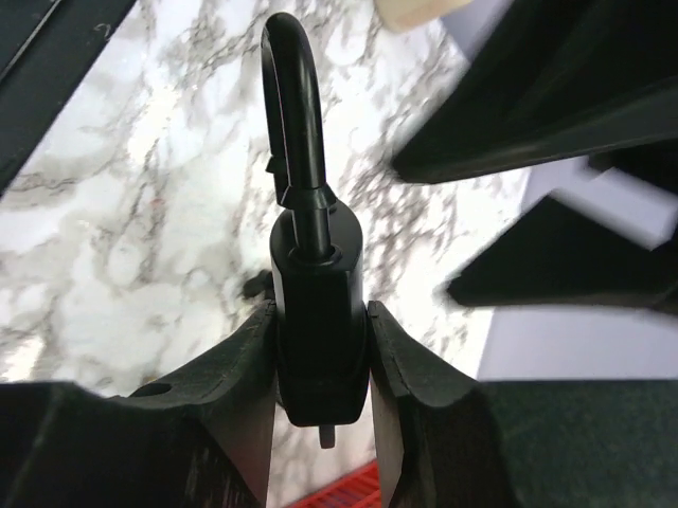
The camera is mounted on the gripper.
<question>From the camera's point of view, which is nearer: point <367, 58> or point <512, 470>?</question>
<answer>Point <512, 470> is nearer.</answer>
<question>From the camera's point of view, which is nearer: point <369, 251> or point <284, 485>?</question>
<answer>Point <284, 485> is nearer.</answer>
<question>From the camera's point of view, which is nearer: point <246, 241> or point <374, 338>?</question>
<answer>Point <374, 338> is nearer.</answer>
